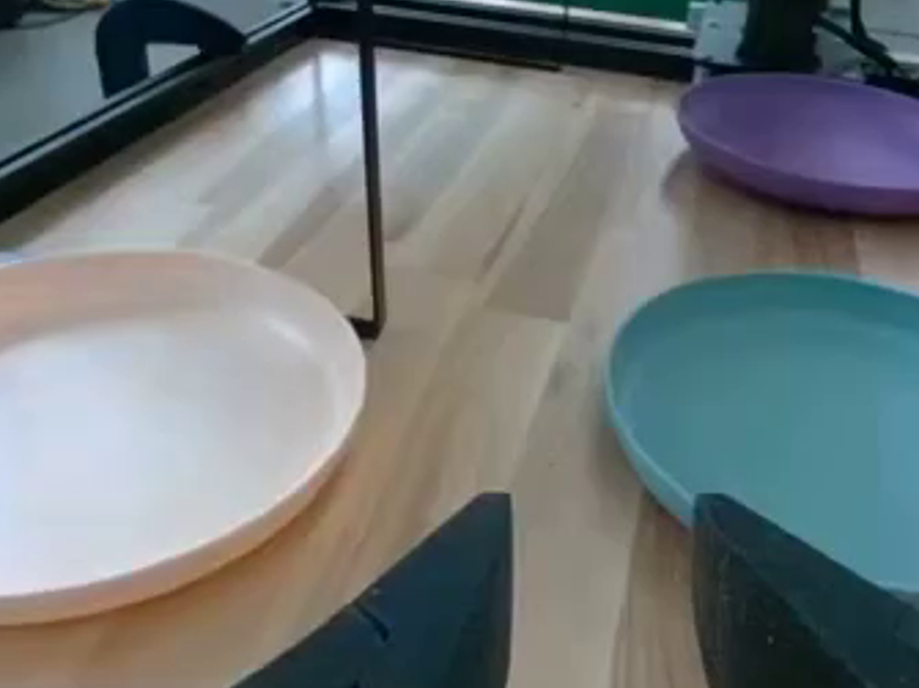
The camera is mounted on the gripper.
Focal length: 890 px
From the hand's current position, the teal plate at (821,398) is to the right.
The approach depth from the fingertips to the teal plate at (821,398) is about 23.0 cm.
Right now, the pale pink plate at (67,426) is 26.1 cm from the gripper tips.
